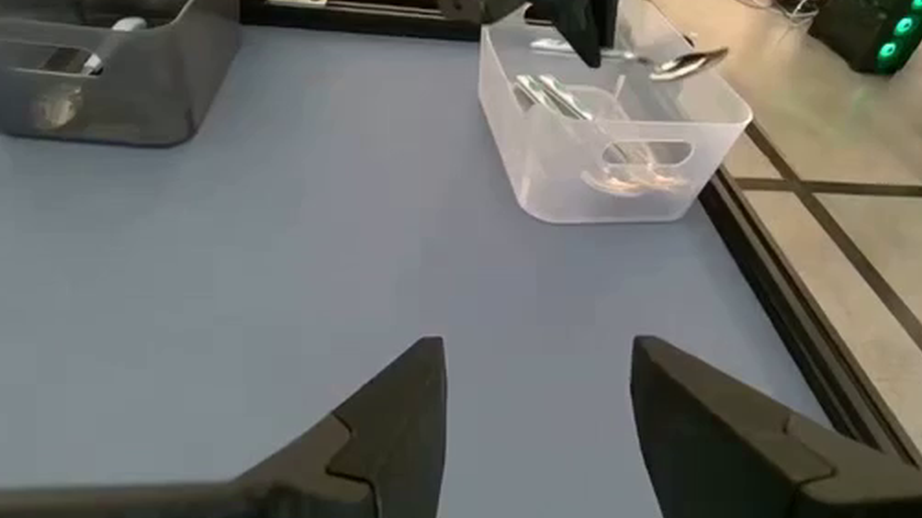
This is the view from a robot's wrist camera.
Q1. Checking alignment with the dark grey bin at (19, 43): does the arm go left or right?
A1. left

Q2. How much further along its pointing direction must the tool tip go to reach the level of the dark grey bin in mm?
A2. 252

Q3. From the end effector's own viewpoint, up or down to point at the dark grey bin?
A3. up

